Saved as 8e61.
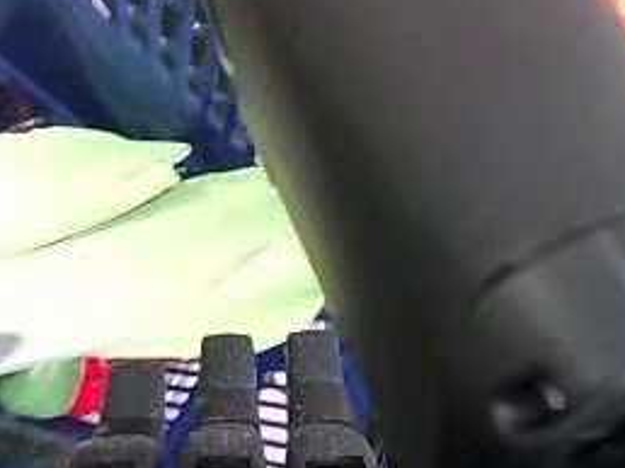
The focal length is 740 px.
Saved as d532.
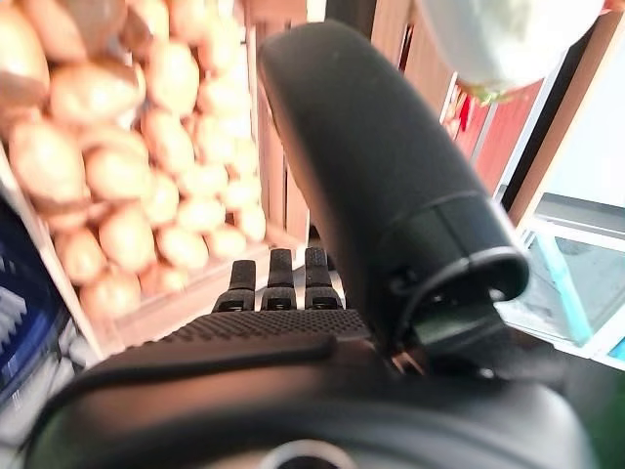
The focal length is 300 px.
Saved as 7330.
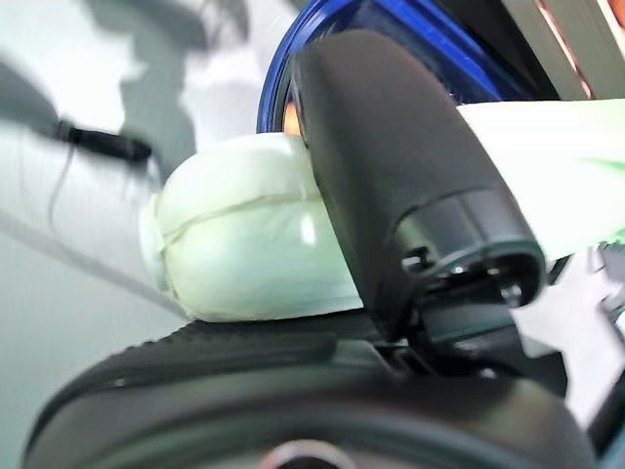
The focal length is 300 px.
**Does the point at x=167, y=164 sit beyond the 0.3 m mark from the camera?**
yep

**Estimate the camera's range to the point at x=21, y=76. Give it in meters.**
approximately 0.503 m

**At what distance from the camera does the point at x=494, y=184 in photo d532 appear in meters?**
approximately 0.628 m

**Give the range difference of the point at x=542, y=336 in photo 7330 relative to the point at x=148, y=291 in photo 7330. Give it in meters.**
approximately 0.305 m

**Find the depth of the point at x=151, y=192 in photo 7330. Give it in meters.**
approximately 0.579 m

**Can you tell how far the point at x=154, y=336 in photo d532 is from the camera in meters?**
approximately 0.413 m

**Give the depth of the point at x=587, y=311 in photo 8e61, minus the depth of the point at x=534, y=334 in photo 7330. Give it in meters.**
-0.846 m

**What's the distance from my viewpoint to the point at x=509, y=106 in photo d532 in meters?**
approximately 0.559 m

